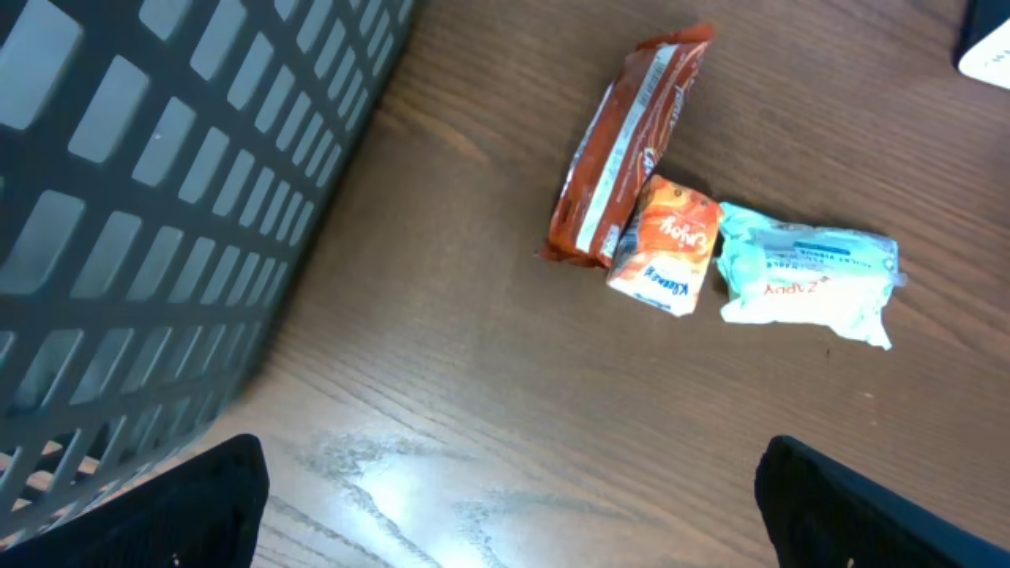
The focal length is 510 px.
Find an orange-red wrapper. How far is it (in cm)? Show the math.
Position in the image: (622, 147)
Opposite edges: (569, 260), (677, 32)
Span in the image = sqrt((677 - 569)^2 + (260 - 32)^2) = 252 px
Real span ≈ 16.0 cm
Distance from the camera = focal length * real span / span in the image = 510 * 16.0 / 252 = 32.4 cm
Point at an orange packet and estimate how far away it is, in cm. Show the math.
Position in the image: (668, 242)
Opposite edges: (646, 302), (690, 190)
Span in the image = sqrt((690 - 646)^2 + (302 - 190)^2) = 120 px
Real span ≈ 7.3 cm
Distance from the camera = focal length * real span / span in the image = 510 * 7.3 / 120 = 31.0 cm
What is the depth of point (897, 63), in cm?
35.7
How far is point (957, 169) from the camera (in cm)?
35.0
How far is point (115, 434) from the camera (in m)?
0.19
